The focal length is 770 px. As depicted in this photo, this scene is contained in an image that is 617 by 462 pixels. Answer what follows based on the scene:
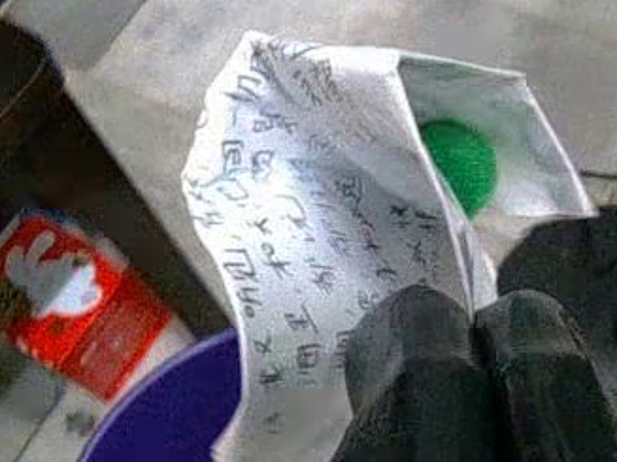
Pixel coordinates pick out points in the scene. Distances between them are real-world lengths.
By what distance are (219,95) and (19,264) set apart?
0.652 m

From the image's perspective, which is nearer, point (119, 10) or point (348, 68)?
point (348, 68)

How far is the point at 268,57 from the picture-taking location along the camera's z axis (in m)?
0.133

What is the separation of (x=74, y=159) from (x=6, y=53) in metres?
0.075

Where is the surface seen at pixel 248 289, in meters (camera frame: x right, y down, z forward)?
(-0.010, 0.010, 0.133)

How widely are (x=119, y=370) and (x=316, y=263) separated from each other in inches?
27.41

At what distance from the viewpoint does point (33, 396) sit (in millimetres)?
802

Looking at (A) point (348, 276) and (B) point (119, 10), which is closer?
(A) point (348, 276)

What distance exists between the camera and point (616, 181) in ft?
2.617

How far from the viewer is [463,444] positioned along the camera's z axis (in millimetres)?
63

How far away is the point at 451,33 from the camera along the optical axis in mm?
912

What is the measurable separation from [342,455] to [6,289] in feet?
2.381

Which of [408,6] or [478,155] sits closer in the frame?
[478,155]

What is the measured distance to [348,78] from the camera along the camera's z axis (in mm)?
119

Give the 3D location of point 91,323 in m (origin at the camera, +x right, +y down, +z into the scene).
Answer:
(-0.195, 0.085, 0.722)

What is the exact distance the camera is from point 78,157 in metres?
0.485

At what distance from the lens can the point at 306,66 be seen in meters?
0.126

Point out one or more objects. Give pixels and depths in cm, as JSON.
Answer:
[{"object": "crumpled white paper wrapper", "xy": [331, 165], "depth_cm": 13.5}, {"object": "red box", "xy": [57, 289], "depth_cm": 72.5}]
